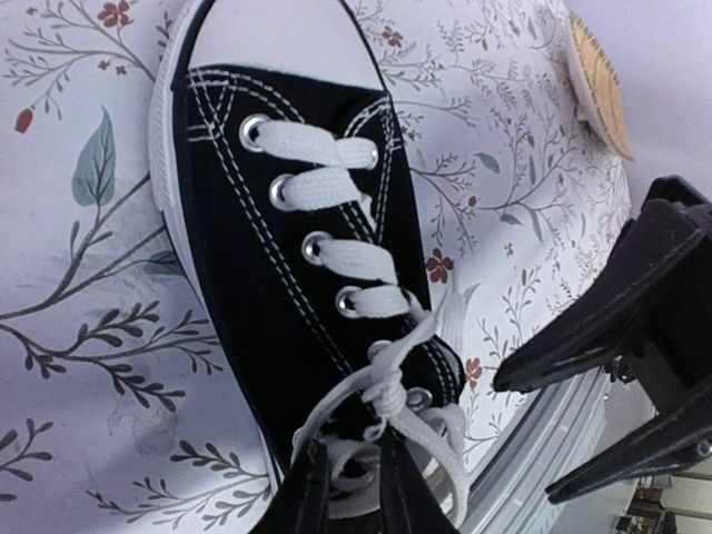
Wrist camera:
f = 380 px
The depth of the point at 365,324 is 0.103 m.
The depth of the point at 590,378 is 0.312 m.
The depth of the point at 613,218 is 0.391 m.
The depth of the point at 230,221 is 0.091 m.
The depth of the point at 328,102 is 0.103 m.
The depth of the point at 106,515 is 0.086 m.
